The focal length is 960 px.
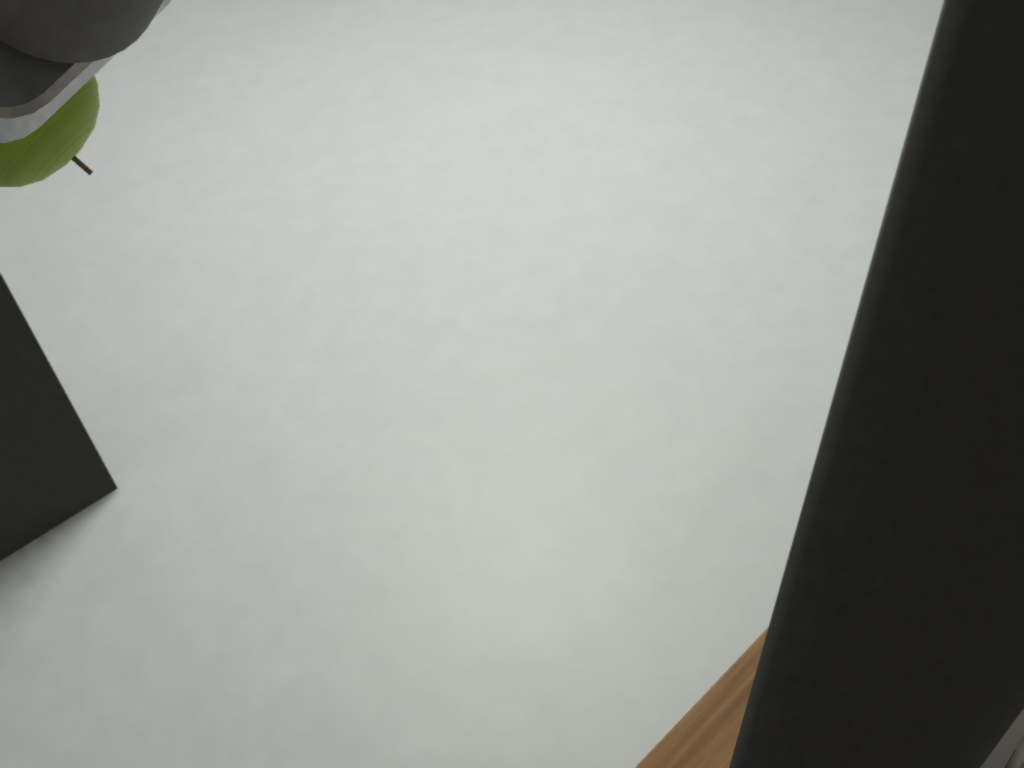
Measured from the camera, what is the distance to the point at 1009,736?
52.8 centimetres

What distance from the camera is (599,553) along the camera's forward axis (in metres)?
1.386

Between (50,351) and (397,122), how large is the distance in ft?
3.082

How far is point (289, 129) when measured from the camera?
2235 mm

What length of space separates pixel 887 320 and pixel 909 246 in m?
0.015

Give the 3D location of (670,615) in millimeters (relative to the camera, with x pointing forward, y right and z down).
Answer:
(1312, 217, 317)

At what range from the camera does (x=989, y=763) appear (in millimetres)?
518

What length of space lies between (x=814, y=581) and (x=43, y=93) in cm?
25.5

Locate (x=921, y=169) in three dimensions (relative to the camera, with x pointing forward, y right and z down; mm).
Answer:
(138, 59, -31)

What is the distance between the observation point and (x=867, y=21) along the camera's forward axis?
249.3 centimetres

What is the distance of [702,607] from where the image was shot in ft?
4.325

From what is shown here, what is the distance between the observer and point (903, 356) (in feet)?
0.505

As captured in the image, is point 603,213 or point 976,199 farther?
point 603,213

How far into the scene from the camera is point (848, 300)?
1744mm

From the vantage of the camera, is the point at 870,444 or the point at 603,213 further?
the point at 603,213

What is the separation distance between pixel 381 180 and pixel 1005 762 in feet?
5.812

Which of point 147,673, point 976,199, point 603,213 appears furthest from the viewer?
point 603,213

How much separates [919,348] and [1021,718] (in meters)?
0.485

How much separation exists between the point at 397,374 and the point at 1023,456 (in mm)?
1537

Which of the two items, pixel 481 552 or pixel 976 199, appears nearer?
pixel 976 199

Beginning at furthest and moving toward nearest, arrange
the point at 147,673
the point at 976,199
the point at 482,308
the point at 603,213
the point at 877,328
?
the point at 603,213
the point at 482,308
the point at 147,673
the point at 877,328
the point at 976,199

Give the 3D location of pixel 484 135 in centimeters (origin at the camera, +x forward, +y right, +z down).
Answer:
(218.3, -6.3, -56.7)

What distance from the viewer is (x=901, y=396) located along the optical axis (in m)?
0.157
